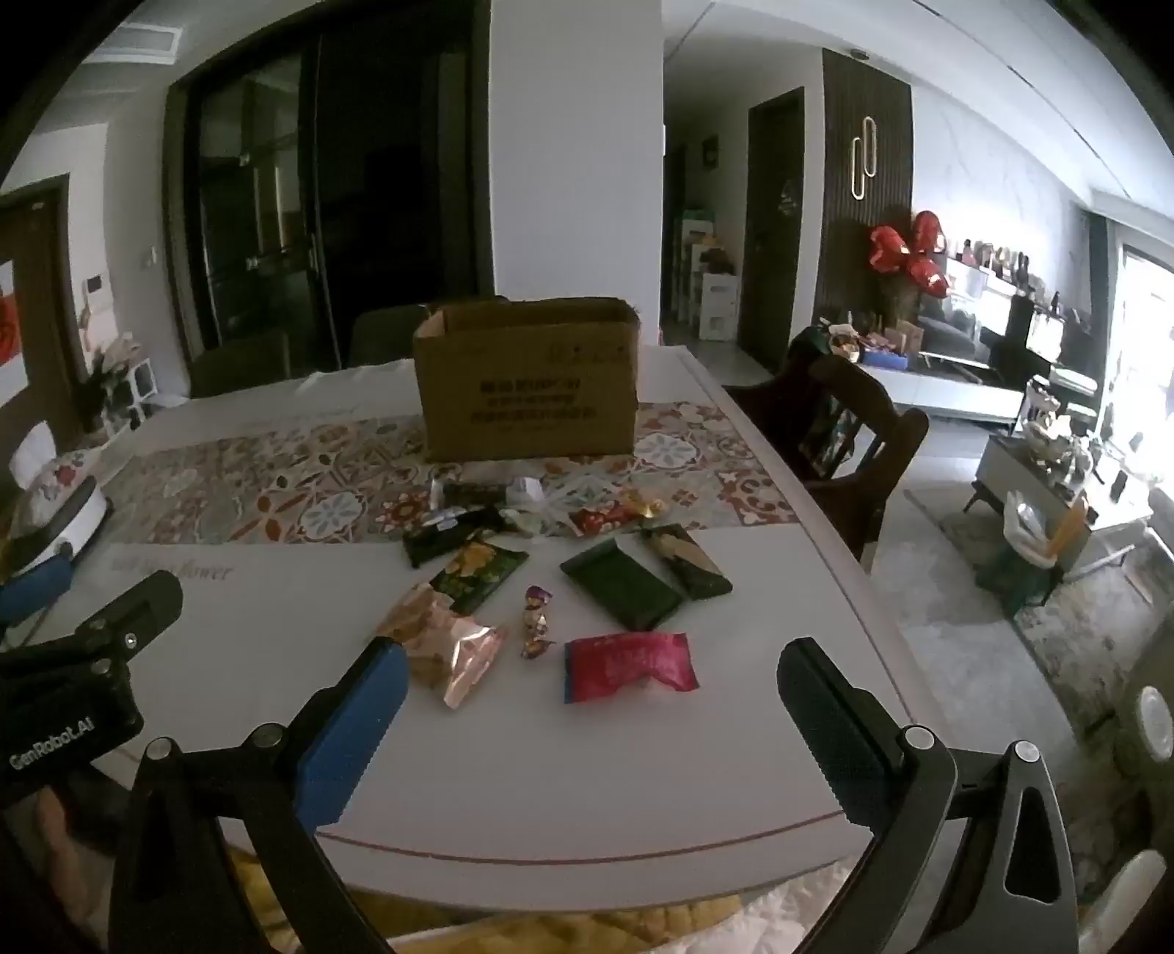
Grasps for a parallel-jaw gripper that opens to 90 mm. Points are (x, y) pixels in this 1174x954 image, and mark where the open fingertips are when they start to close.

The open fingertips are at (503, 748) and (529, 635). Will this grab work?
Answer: No

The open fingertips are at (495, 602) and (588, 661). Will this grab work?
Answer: No

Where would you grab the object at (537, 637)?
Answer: [[510, 630], [562, 629]]

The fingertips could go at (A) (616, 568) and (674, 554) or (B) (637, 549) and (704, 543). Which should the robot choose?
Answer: B

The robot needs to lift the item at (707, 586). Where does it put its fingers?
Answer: [[652, 570], [711, 553]]

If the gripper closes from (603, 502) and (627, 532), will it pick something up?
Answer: Yes

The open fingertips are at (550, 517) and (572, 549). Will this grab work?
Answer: No

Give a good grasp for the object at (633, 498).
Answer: [[599, 499], [635, 536]]

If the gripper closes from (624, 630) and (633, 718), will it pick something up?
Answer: Yes

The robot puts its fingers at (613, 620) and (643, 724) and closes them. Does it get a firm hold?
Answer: Yes

